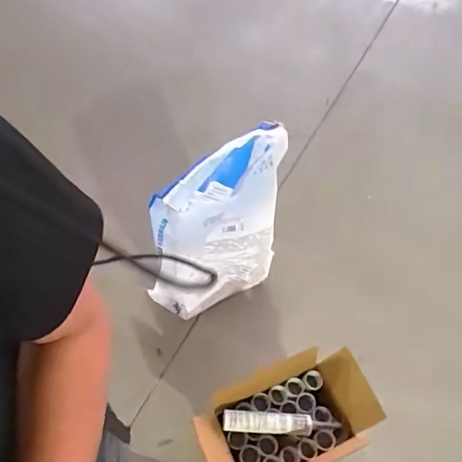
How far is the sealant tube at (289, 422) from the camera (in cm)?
119.3
